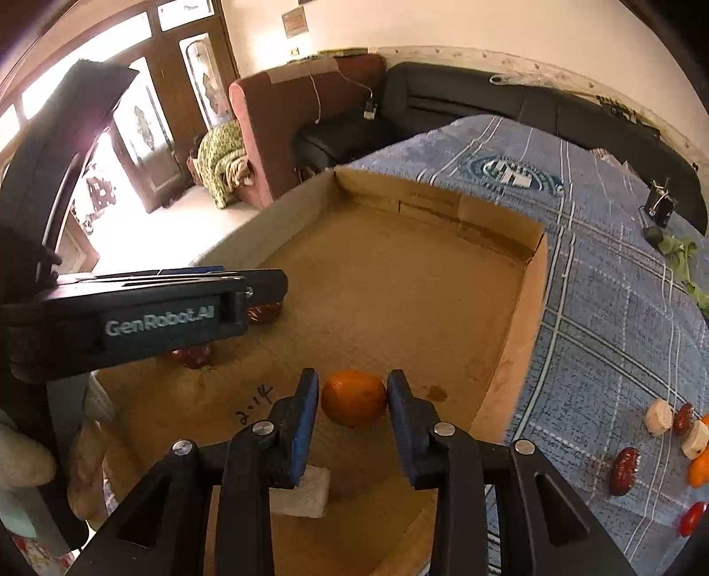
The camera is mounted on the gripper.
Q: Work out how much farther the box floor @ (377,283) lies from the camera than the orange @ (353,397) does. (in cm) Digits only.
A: 7.9
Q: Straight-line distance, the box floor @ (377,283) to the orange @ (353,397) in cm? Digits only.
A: 9.6
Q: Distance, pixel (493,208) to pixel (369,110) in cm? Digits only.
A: 144.6
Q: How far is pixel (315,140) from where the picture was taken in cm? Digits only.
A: 112.3
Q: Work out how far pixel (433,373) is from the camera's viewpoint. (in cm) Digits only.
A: 13.9
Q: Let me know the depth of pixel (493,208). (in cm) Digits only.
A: 17.3
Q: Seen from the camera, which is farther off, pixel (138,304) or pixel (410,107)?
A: pixel (410,107)
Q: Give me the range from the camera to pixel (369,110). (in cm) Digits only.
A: 121.8
